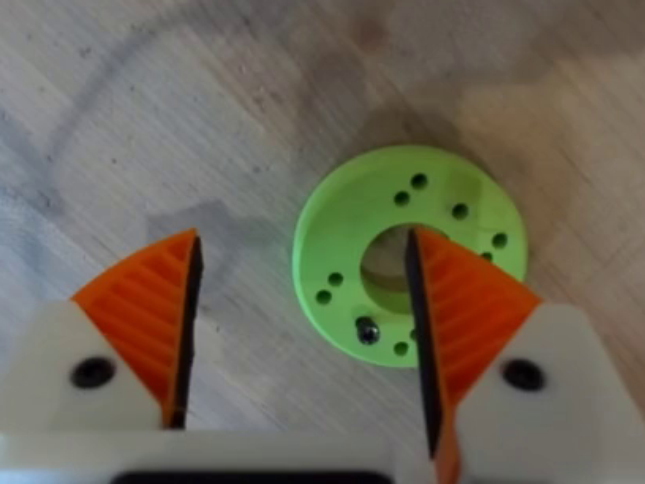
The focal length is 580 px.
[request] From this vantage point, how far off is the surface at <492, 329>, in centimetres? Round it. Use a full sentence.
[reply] The surface at <492, 329> appears at a camera distance of 16cm.
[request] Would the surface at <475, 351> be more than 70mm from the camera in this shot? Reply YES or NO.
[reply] YES
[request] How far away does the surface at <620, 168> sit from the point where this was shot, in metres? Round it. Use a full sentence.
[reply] The surface at <620, 168> has a depth from the camera of 0.23m.
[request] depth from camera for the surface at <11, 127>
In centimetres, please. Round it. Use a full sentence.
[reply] Seen from the camera, the surface at <11, 127> lies at a depth of 21cm.
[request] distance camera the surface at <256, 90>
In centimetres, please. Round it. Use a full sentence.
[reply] The z-distance from the camera to the surface at <256, 90> is 21cm.
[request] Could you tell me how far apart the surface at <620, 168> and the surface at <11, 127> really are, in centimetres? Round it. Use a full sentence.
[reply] The surface at <11, 127> lies at a distance from the surface at <620, 168> of about 23cm.
